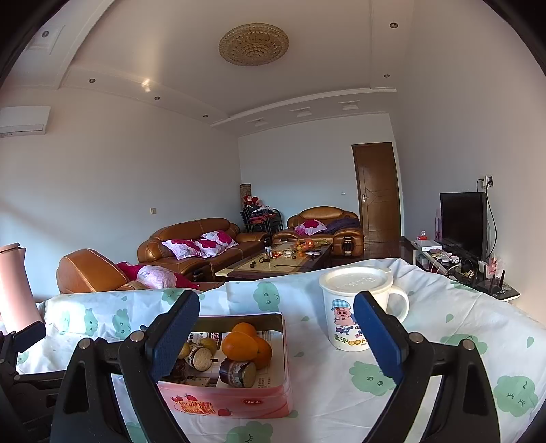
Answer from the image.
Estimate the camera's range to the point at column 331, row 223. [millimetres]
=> 3655 mm
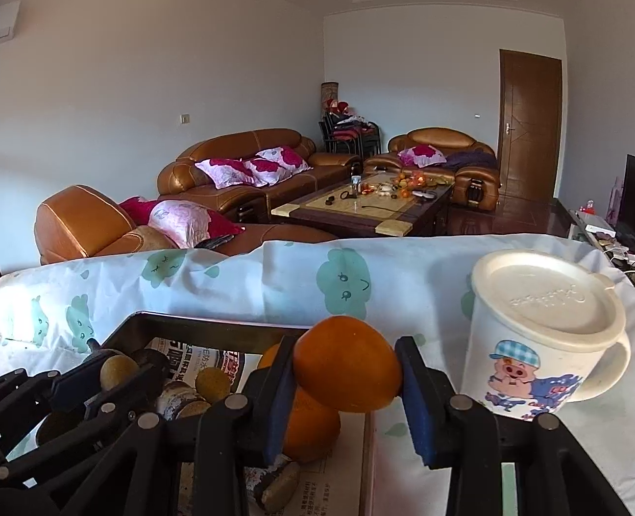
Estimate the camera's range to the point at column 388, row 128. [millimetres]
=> 3979 mm
